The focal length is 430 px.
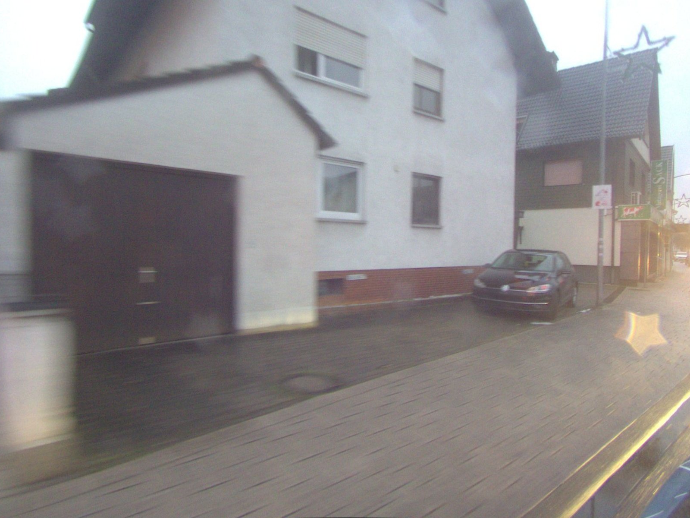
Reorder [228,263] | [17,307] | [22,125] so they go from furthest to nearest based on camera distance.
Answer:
[228,263]
[22,125]
[17,307]

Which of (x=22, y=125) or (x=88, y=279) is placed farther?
(x=88, y=279)

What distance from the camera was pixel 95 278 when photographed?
17.2 feet

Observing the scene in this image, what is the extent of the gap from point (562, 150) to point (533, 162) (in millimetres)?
1347

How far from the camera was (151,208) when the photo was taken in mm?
5617

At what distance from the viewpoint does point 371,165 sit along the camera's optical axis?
32.3ft

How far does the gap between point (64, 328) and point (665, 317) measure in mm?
11597

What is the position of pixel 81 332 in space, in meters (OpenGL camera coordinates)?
(-3.11, -0.83, -5.10)

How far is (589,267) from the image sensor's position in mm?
19770

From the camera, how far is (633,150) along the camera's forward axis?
19492mm

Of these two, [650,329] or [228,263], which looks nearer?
[228,263]

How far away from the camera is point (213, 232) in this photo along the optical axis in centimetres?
624

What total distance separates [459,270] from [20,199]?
10.1 meters

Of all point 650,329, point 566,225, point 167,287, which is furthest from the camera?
point 566,225

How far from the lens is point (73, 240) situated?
16.6ft

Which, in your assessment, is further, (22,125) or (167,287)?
(167,287)

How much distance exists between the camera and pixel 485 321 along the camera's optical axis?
861 centimetres

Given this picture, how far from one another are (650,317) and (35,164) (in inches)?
463

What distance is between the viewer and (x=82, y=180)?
5077 mm

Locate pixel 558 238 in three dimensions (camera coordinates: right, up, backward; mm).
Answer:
(10327, 925, -20549)

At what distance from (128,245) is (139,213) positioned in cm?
41

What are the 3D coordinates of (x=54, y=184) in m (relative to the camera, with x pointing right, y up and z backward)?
(-3.34, 0.82, -4.96)

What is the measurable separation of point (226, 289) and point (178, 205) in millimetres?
1341
